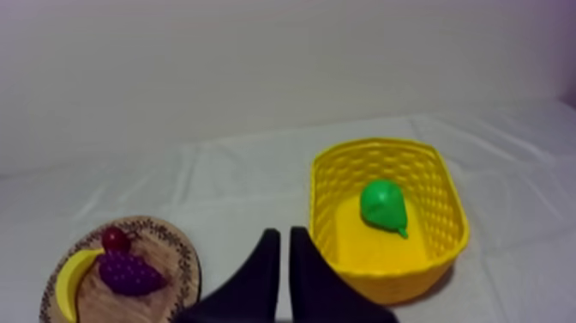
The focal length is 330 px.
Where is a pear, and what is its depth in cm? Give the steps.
Position in the image: (382, 206)
Opposite edges: (384, 179), (384, 229)
Span in pixels = 229 − 179 = 50 px
Physical span ≈ 7.1 cm
Depth = focal length × physical span / span in pixels = 330 × 7.1 / 50 = 46.9 cm
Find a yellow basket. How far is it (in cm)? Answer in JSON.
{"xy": [412, 278], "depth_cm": 30.6}
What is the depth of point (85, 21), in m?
0.513
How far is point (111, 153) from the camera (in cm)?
69.4
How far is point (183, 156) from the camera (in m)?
0.655
